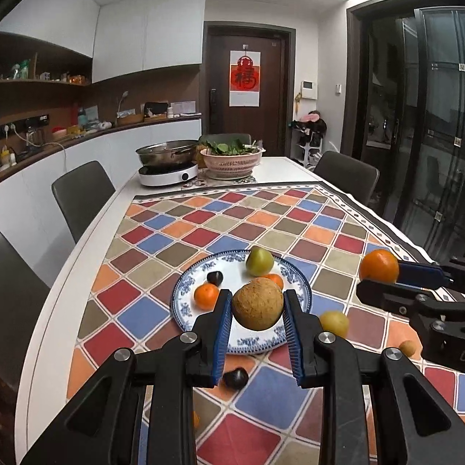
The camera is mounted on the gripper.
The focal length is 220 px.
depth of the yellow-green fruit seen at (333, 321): 257 millimetres.
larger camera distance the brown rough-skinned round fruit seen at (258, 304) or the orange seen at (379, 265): The orange.
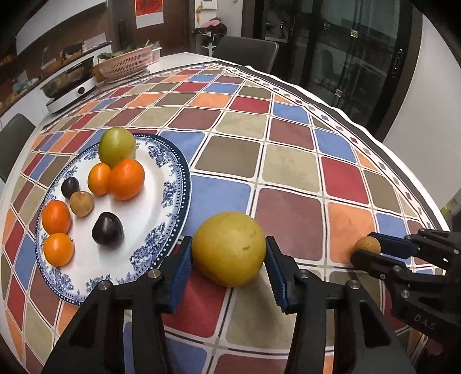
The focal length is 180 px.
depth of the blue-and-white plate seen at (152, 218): 145 millimetres.
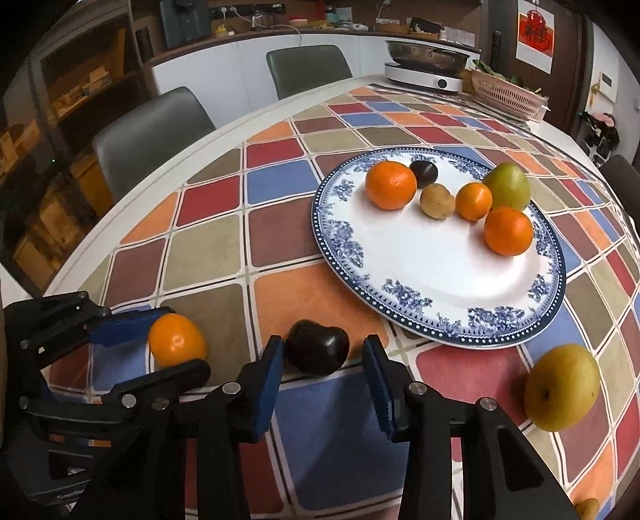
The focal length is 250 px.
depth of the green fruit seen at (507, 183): 150 millimetres.
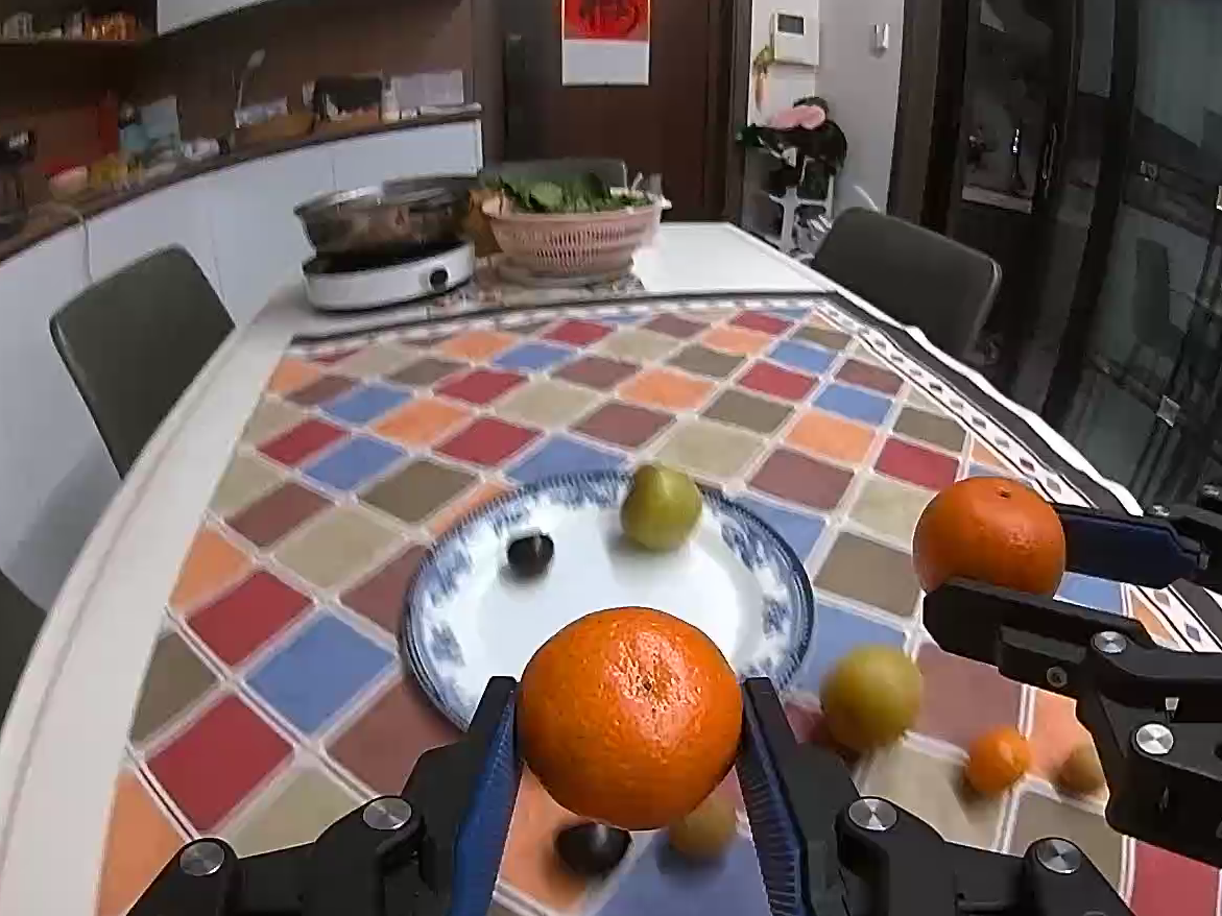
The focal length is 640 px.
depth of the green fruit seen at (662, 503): 361 millimetres.
